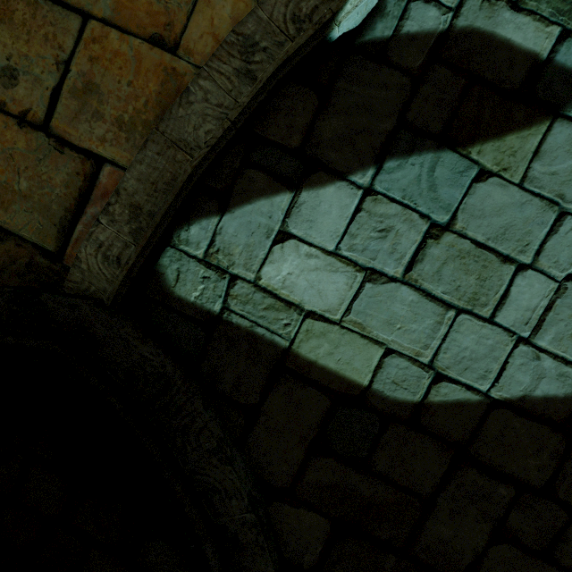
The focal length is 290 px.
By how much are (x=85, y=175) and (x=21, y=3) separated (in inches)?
41.0

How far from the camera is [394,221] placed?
168cm

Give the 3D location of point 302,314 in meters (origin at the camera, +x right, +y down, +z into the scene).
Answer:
(0.10, 0.17, 1.77)

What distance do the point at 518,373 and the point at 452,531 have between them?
108cm

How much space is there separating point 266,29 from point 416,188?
3.96 ft

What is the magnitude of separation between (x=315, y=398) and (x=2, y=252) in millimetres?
2154

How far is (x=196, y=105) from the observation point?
5.31ft

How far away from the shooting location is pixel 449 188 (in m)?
1.64

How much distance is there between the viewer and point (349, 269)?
1717 mm

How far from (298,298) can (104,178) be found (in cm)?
136

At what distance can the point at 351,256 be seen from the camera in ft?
5.60

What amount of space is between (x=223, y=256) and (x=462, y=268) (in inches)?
56.0

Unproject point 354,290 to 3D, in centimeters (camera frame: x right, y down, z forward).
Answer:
(41, 3, 173)

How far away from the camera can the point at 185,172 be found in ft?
5.33

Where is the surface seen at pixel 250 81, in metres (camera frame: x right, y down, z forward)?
(-0.20, -1.14, 1.59)

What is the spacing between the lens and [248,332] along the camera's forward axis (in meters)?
1.79

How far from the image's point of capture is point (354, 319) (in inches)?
68.9

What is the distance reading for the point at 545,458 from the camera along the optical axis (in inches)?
67.9
